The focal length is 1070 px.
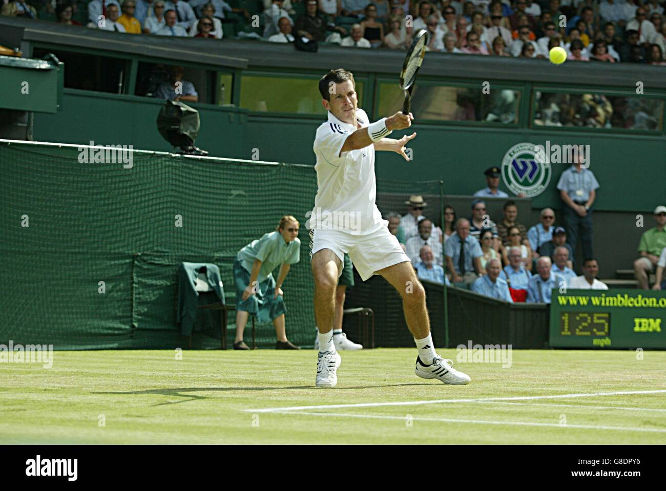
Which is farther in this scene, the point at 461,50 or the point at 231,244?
the point at 461,50

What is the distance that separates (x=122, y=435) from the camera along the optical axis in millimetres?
5023

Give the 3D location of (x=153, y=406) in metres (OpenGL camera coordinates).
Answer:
(-1.07, -0.96, -6.38)

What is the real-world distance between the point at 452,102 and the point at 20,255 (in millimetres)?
11545

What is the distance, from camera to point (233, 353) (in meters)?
14.0

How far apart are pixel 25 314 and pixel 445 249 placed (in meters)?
7.69

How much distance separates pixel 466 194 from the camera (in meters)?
22.7

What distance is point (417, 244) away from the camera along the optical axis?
18047 millimetres

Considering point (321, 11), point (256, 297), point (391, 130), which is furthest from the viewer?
point (321, 11)

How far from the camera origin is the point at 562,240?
787 inches

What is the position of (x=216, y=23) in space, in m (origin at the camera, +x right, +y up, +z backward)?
(-2.25, 4.29, -20.77)

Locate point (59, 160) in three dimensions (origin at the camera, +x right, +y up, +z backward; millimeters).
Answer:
(-3612, 1124, -14180)

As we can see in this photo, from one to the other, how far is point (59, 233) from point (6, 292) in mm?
1120

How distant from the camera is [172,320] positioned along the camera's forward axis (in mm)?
15164

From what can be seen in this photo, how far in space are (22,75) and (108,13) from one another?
4388 millimetres

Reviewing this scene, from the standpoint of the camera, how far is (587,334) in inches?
705

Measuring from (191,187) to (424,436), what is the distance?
10.8m

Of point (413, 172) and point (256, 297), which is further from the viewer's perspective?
point (413, 172)

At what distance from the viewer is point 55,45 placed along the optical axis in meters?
17.6

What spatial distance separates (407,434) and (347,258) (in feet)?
34.0

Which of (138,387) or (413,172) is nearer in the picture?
(138,387)

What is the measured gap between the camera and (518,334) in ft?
57.9

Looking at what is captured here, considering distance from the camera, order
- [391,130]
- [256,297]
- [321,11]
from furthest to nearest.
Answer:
[321,11]
[256,297]
[391,130]
